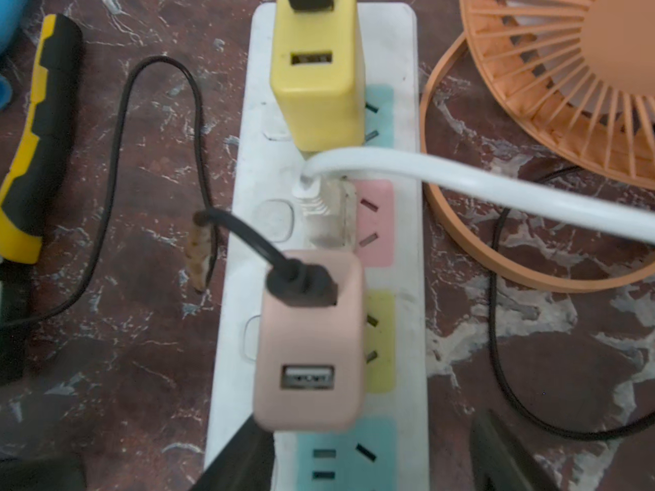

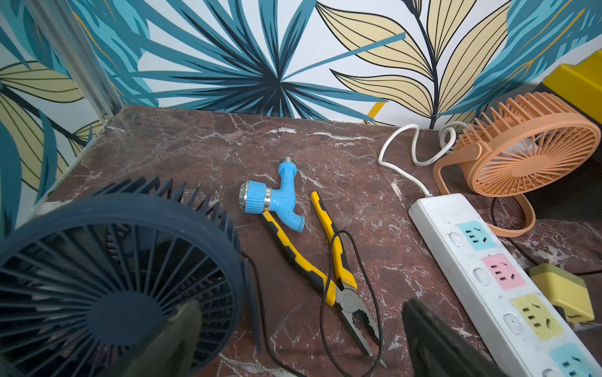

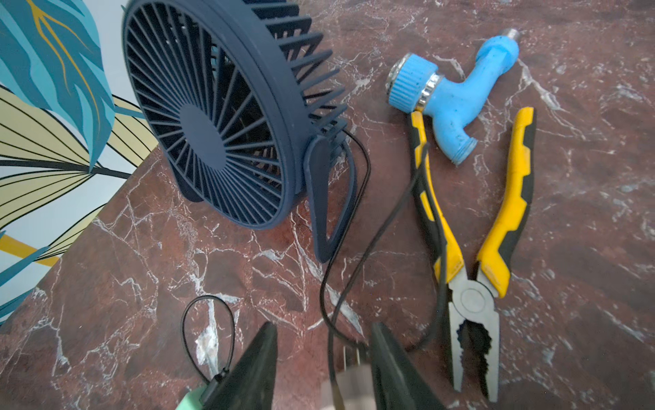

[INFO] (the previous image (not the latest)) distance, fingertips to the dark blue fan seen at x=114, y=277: 4 inches
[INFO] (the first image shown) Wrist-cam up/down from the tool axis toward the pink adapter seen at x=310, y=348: Up
